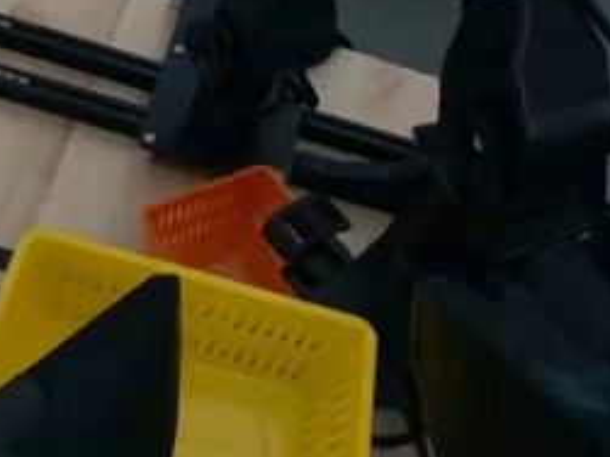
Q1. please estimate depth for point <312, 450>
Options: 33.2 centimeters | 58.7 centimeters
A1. 33.2 centimeters

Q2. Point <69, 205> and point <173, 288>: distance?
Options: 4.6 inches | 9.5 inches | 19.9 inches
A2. 19.9 inches

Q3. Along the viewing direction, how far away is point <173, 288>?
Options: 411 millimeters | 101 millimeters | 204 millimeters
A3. 101 millimeters

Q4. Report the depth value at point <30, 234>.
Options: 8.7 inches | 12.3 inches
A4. 12.3 inches

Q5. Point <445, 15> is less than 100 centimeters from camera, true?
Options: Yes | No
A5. No

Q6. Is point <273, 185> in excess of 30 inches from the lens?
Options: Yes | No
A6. No

